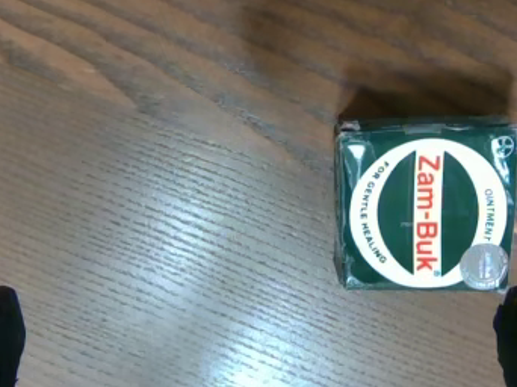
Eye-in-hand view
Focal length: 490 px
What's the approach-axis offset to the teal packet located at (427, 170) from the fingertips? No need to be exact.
81 mm

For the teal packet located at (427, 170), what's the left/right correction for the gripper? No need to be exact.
right by 61 mm

